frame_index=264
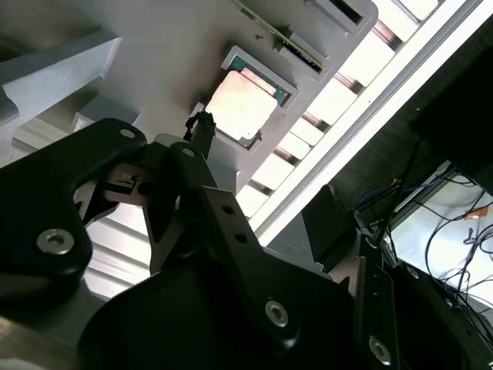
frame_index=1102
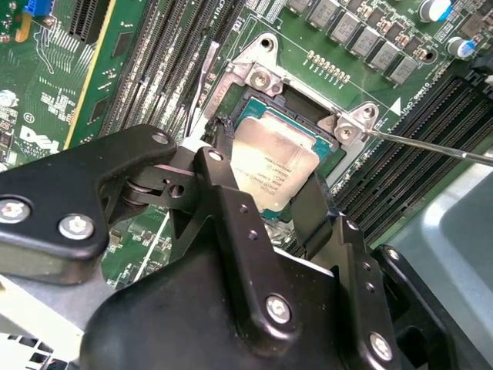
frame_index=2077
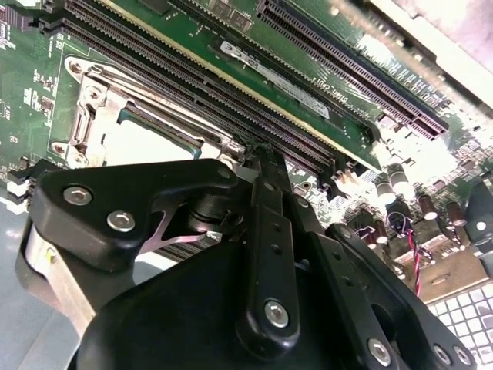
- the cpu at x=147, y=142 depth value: 6.0 inches.
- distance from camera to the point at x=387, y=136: 5.5 inches.
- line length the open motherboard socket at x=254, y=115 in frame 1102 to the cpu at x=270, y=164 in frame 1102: 1.0 inches.
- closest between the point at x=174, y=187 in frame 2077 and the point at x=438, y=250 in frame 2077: The point at x=174, y=187 in frame 2077.
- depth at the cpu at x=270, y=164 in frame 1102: 5.8 inches.
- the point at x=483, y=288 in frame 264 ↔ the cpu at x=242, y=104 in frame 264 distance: 72.5 inches.
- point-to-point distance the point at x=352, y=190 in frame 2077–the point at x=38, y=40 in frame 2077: 6.1 inches.
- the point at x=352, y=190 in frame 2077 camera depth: 5.6 inches.
